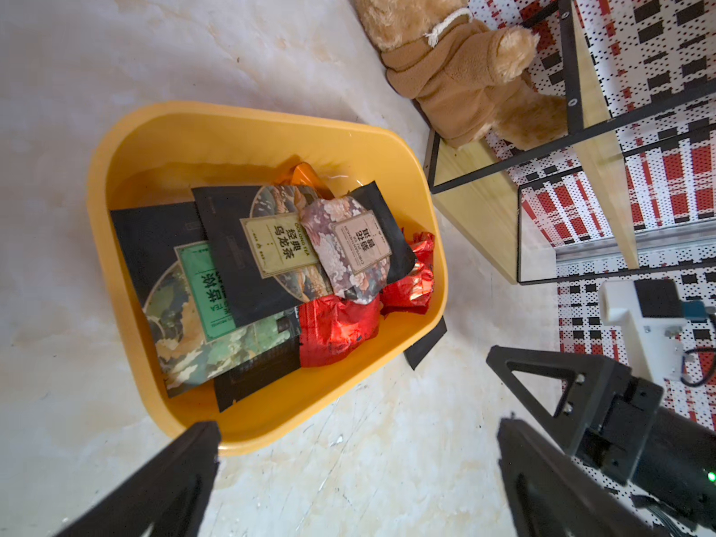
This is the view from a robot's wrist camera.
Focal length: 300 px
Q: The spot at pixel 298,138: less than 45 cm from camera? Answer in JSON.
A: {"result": true}
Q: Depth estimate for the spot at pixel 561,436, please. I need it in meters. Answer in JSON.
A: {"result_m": 0.210}
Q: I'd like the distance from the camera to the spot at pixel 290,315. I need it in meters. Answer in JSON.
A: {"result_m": 0.201}
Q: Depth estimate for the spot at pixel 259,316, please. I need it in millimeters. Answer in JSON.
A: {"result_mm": 172}
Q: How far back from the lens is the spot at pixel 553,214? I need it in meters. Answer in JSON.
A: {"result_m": 0.707}
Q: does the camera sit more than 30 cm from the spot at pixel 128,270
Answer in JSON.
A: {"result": false}
